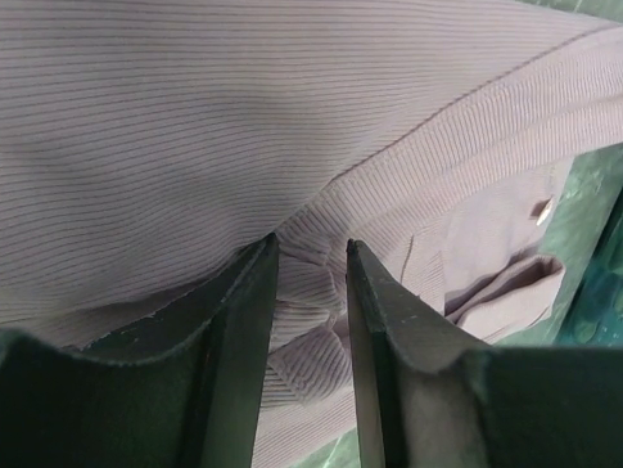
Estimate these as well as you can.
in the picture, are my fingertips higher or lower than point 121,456 Higher
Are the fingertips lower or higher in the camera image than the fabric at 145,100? Lower
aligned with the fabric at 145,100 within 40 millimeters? No
